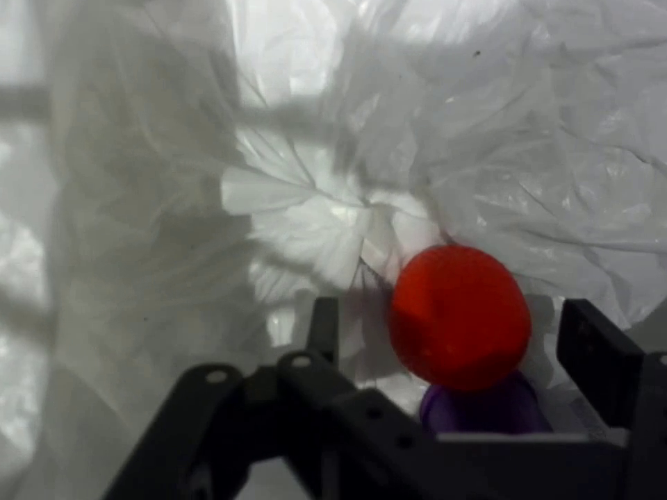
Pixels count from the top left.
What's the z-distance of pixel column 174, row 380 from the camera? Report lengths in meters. 0.193 m.
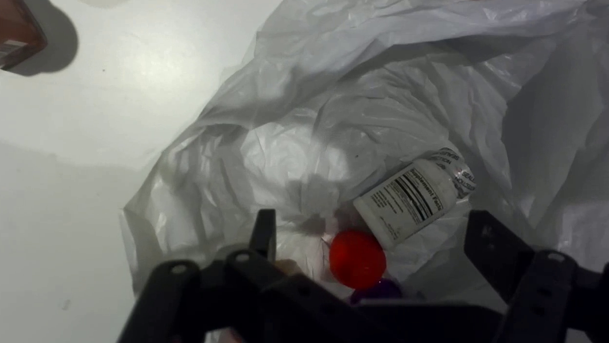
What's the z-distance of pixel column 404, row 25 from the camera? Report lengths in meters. 0.200 m.
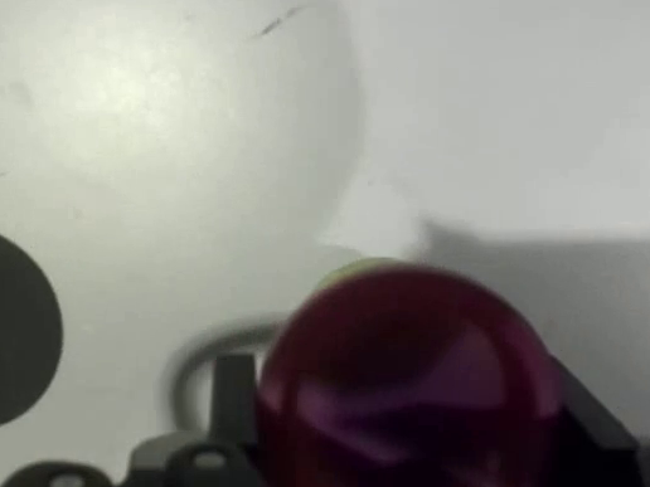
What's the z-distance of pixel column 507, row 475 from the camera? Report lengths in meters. 0.156 m.
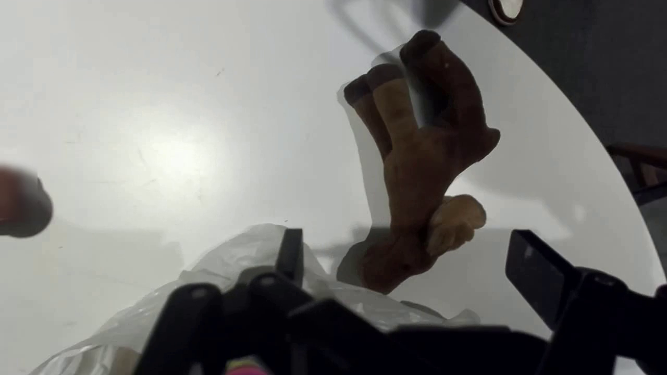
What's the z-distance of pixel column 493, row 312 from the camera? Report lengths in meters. 0.366 m.
